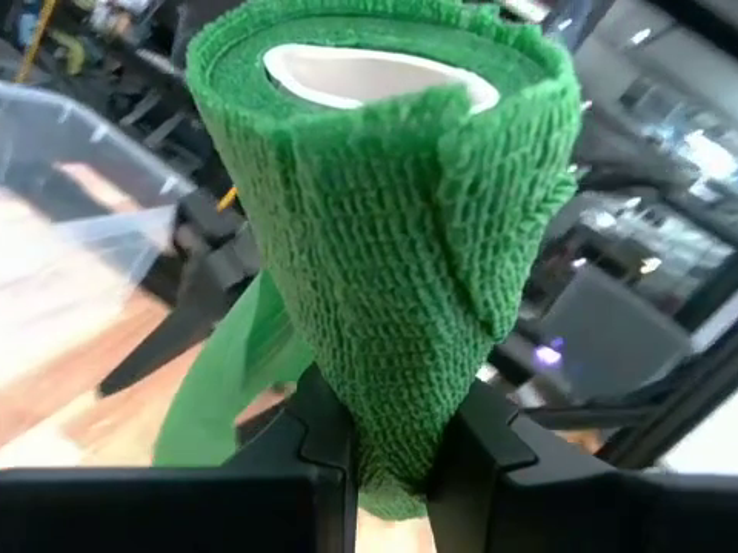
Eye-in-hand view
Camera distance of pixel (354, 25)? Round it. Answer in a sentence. Pixel (354, 25) appears at a camera distance of 7 cm.
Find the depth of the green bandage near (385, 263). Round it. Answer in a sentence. The image puts the green bandage near (385, 263) at a depth of 6 cm.
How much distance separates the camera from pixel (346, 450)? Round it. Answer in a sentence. Pixel (346, 450) has a depth from the camera of 6 cm.
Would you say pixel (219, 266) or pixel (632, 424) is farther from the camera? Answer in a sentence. Out of pixel (219, 266) and pixel (632, 424), the one further from the camera is pixel (632, 424).
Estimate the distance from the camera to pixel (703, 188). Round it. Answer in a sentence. Pixel (703, 188) appears at a camera distance of 324 cm.
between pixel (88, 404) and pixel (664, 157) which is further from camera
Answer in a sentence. Comparing pixel (664, 157) and pixel (88, 404), the more distant object is pixel (664, 157).
